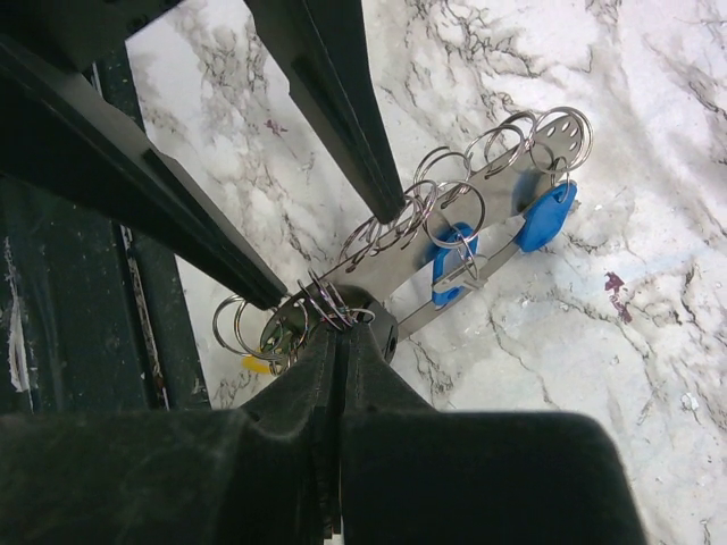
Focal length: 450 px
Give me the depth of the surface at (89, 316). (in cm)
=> The surface at (89, 316) has a depth from the camera of 24.5 cm.
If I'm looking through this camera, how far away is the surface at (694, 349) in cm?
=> The camera is separated from the surface at (694, 349) by 20.3 cm.
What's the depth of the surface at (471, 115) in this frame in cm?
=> The camera depth at the surface at (471, 115) is 24.4 cm.
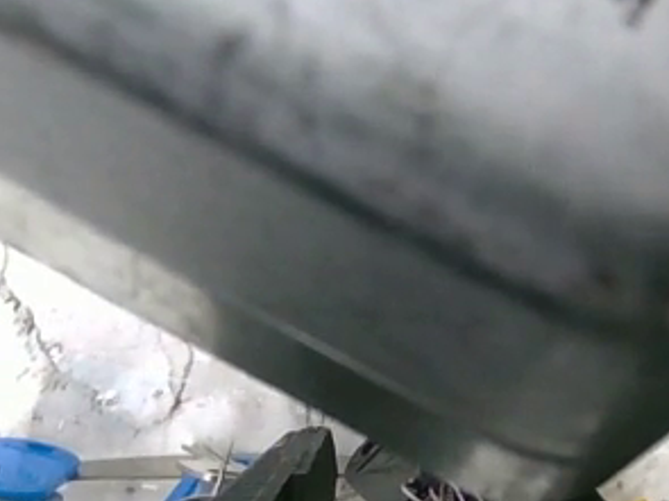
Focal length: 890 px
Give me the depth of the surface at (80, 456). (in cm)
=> The surface at (80, 456) has a depth from the camera of 24.9 cm.
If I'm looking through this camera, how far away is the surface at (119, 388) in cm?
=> The camera is separated from the surface at (119, 388) by 25.4 cm.
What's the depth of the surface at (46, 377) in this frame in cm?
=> The camera depth at the surface at (46, 377) is 25.4 cm.
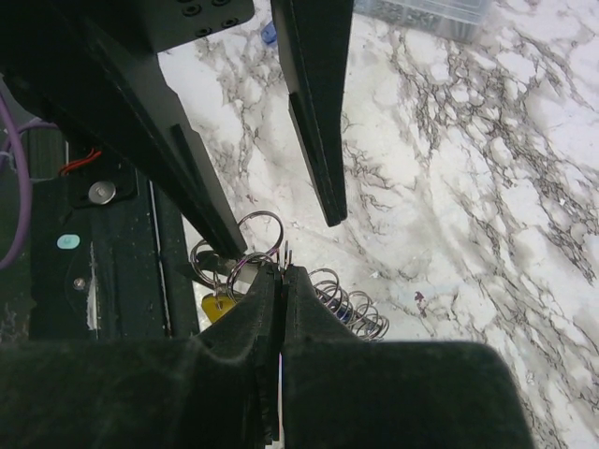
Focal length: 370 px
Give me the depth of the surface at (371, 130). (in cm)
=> The surface at (371, 130) has a depth from the camera of 43.4 cm.
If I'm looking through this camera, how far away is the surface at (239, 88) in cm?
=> The camera is separated from the surface at (239, 88) by 46.6 cm.
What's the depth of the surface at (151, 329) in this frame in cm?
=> The camera depth at the surface at (151, 329) is 34.5 cm.
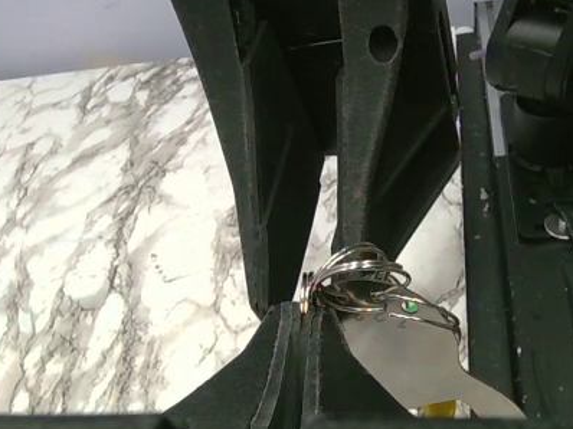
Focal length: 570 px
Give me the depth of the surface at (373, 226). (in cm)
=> The surface at (373, 226) has a depth from the camera of 16.3 cm.
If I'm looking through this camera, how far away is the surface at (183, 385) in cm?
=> The camera is separated from the surface at (183, 385) by 41.2 cm.
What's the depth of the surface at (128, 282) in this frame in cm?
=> The camera depth at the surface at (128, 282) is 50.4 cm.
